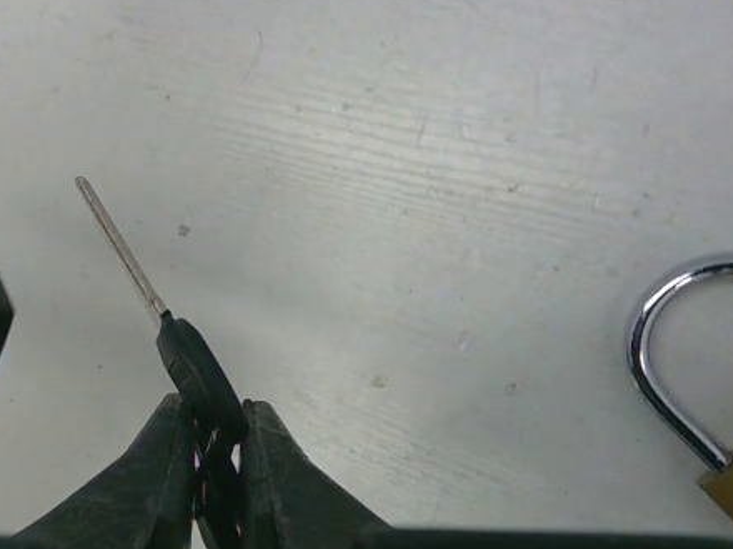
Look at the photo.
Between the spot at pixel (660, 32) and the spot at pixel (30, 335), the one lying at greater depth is the spot at pixel (30, 335).
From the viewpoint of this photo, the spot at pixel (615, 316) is twenty-four centimetres away.
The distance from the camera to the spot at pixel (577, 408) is twenty-four centimetres.
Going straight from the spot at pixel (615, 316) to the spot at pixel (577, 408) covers three centimetres.
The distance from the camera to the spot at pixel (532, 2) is twenty-five centimetres.
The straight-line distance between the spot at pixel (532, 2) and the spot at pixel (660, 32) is four centimetres.
